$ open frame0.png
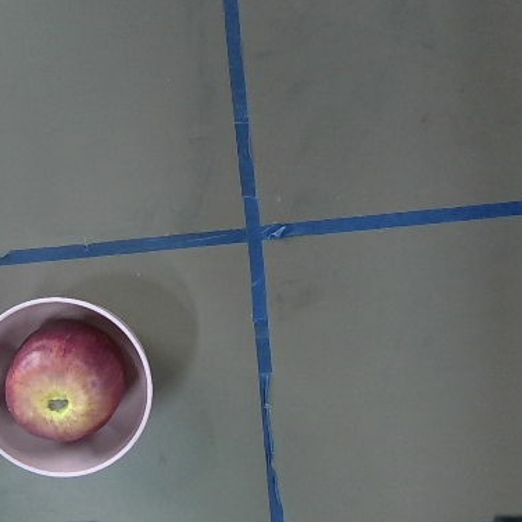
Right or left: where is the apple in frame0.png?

Left

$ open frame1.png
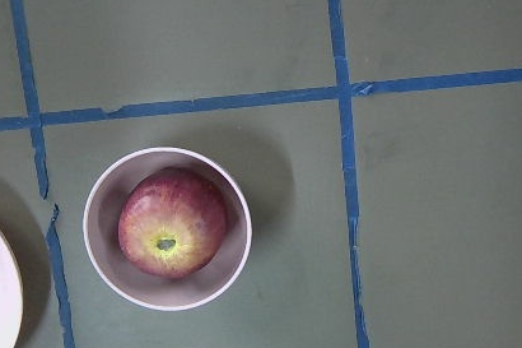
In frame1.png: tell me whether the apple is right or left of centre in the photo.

Left

